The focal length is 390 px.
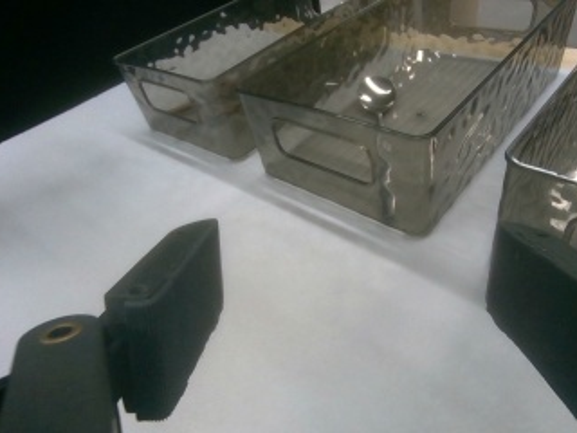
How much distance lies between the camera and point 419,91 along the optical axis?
37.3 centimetres

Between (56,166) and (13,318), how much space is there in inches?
7.57

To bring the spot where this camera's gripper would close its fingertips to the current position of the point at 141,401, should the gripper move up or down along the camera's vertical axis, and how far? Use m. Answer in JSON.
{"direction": "down", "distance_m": 0.023}

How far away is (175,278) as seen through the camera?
2.84 inches

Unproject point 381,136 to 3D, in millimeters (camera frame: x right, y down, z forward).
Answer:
(50, -43, 206)

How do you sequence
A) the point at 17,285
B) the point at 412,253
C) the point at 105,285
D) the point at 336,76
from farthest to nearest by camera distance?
the point at 336,76, the point at 17,285, the point at 105,285, the point at 412,253

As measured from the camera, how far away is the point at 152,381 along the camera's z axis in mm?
67

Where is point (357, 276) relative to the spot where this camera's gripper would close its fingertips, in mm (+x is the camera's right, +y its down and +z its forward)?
(25, 28, 124)

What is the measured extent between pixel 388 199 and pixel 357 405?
117 millimetres

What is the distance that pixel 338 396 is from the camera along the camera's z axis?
0.188m

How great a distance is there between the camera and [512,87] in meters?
0.259

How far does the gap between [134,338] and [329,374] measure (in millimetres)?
152

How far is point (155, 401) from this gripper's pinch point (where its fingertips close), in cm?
6.3

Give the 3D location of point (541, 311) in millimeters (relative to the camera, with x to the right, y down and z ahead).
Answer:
(51, 19, 74)

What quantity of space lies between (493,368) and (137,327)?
17.5 centimetres

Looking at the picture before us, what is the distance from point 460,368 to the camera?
0.599 ft

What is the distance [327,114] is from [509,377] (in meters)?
0.166

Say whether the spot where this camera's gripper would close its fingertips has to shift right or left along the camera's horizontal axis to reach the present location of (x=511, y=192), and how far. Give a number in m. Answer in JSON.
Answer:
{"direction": "right", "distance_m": 0.085}

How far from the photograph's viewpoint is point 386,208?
243 millimetres

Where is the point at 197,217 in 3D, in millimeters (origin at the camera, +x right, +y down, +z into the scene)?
(-70, 1, 310)

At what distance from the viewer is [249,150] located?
0.356 metres

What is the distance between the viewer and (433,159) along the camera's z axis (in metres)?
0.204

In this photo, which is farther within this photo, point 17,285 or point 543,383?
point 17,285

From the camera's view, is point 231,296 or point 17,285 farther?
point 17,285

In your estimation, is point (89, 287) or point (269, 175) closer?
point (89, 287)

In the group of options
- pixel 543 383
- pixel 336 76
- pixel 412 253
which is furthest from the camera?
pixel 336 76

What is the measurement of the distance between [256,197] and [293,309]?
4.35 inches
